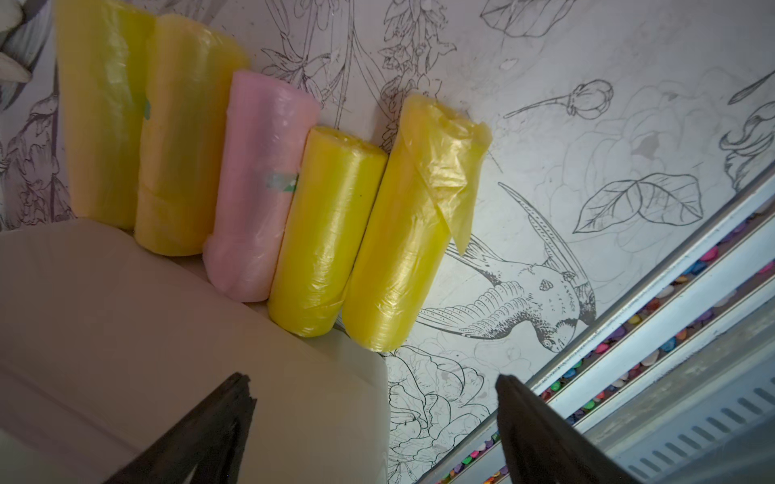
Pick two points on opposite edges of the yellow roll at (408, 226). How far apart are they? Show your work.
Actual size ≈ 5.6 cm
Opposite edges: (371, 215), (467, 244)
Apparent size = √((467 - 371)² + (244 - 215)²) = 100 px
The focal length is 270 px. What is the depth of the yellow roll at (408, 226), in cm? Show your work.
Depth = focal length · actual size / apparent size = 270 · 5.6 / 100 = 15.1 cm
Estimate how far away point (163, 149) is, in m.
0.159
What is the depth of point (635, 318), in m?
0.188
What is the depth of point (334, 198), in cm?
15.2
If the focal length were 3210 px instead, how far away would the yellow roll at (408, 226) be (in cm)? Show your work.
Depth = focal length · actual size / apparent size = 3210 · 5.6 / 100 = 179.8 cm
